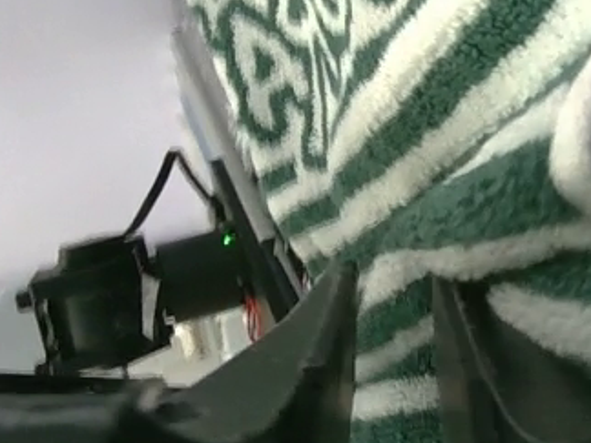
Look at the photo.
What's the lateral misalignment of the striped towel at (495, 73) relative to the jaws?
Probably 17 mm right.
How much approach distance remains between the fingertips and the striped towel at (495, 73)?
Approximately 7 mm.
